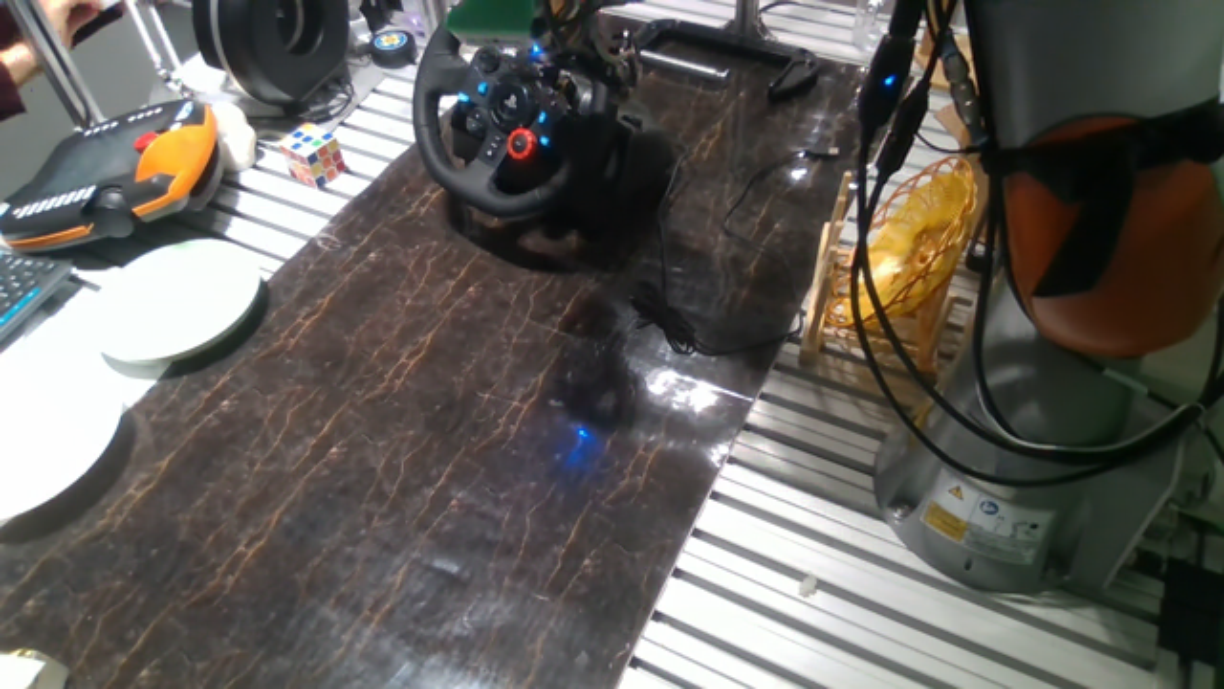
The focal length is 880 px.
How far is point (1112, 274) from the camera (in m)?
0.473
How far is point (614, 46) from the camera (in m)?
0.837
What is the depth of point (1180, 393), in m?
0.503
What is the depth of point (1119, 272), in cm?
47.0
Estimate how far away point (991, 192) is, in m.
0.519
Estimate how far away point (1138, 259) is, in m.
0.464
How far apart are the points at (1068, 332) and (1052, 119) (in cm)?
12.0
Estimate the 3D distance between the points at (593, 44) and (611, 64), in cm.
5.2
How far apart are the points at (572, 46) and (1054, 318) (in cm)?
49.6
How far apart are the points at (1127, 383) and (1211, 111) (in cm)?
15.2
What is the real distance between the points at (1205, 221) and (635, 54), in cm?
53.9
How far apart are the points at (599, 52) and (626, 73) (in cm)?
3.6
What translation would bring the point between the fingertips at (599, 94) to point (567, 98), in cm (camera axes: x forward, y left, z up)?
0.1, 3.5, -0.4
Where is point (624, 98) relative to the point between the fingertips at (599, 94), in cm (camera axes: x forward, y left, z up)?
-2.8, -2.6, -1.2
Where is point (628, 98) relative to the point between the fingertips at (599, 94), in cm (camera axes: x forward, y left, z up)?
-2.5, -3.1, -1.1
